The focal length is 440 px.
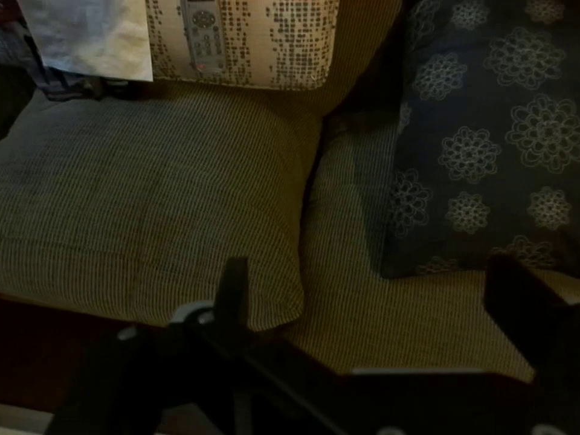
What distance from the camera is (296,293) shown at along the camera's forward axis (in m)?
0.581

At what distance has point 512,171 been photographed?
1.894 feet

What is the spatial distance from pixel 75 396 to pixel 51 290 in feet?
1.924

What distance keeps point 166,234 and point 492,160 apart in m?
0.439

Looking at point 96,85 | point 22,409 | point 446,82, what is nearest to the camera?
point 446,82

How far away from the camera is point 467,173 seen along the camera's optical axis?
0.590m

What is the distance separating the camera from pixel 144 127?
659mm

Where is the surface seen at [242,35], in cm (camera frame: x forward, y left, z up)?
(62.2, 6.7, 25.5)

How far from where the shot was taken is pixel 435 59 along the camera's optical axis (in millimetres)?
650

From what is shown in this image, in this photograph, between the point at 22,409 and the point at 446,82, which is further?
the point at 22,409

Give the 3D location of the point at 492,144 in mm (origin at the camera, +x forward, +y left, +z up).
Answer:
(587, -267, 97)

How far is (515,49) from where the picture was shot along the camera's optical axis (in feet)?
2.018

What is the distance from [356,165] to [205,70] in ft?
0.951

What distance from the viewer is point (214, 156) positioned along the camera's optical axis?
0.643 metres

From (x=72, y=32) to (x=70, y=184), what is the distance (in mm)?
211

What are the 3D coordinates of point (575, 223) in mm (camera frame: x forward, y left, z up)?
(573, -367, -7)

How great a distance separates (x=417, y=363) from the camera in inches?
23.72

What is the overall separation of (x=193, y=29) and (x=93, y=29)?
140 mm

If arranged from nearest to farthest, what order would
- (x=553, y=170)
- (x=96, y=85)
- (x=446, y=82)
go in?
(x=553, y=170), (x=446, y=82), (x=96, y=85)

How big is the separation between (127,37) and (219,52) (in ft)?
0.423

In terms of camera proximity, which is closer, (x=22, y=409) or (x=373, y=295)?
(x=373, y=295)

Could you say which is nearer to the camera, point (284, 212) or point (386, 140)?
point (284, 212)

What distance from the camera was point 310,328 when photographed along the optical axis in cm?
62.9
